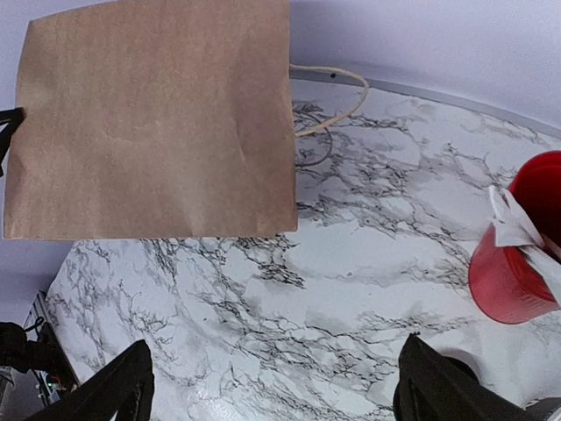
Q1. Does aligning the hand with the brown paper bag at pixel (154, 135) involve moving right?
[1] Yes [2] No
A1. 2

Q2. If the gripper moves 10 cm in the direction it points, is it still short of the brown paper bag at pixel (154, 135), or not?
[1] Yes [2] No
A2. 1

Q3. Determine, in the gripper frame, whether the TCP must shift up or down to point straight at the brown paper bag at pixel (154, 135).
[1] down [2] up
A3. 2

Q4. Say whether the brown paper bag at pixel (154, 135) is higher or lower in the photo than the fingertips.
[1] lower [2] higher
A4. 2

